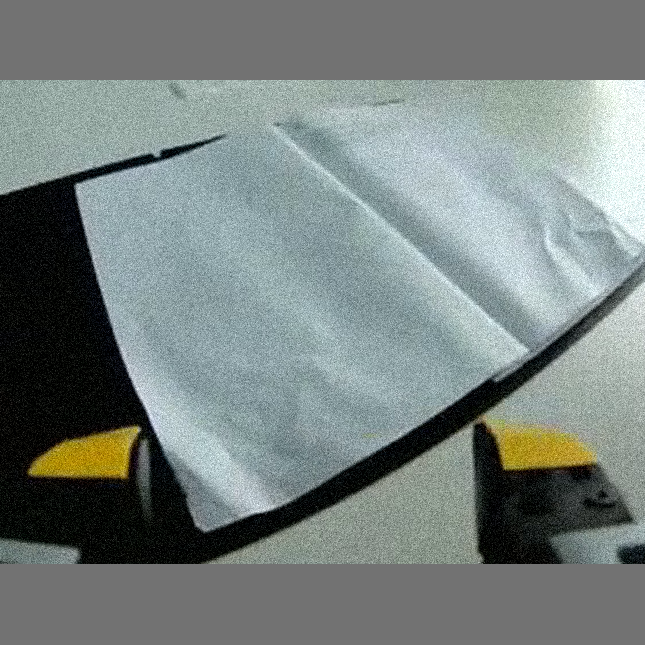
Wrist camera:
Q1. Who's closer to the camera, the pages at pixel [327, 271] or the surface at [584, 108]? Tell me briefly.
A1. Going with the pages at pixel [327, 271].

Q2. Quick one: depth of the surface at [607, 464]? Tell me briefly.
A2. Maybe 8.2 inches.

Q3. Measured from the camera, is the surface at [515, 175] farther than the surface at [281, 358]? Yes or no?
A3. yes

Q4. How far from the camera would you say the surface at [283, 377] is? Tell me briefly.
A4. Around 9.3 inches.

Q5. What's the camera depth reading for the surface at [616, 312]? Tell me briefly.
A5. Somewhere near 11.0 inches.

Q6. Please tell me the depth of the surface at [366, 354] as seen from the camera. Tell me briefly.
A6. Around 9.7 inches.

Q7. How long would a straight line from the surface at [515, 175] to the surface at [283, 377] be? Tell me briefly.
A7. Best guess: 10.5 inches.

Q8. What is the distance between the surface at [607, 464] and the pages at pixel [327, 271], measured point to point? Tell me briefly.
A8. Somewhere around 7.6 inches.

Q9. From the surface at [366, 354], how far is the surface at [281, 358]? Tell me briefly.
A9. About 1.7 inches.

